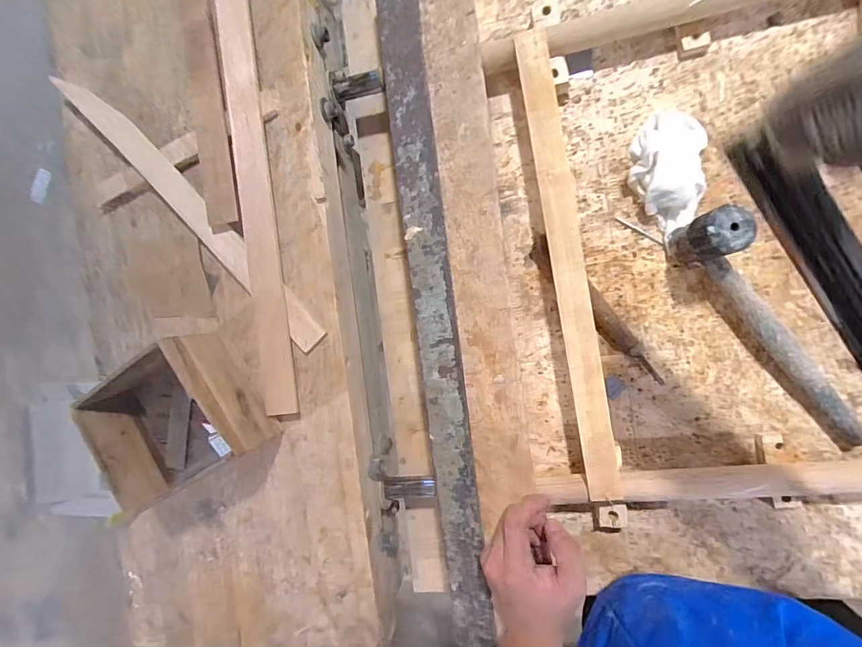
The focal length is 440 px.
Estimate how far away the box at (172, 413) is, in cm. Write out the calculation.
Opposite edges: (95, 459), (243, 374)
Real span: about 17.5 cm
Span in the image = sqrt((243 - 95)^2 + (459 - 374)^2) = 171 px
Depth = focal length * real span / span in the image = 440 * 17.5 / 171 = 45.0 cm
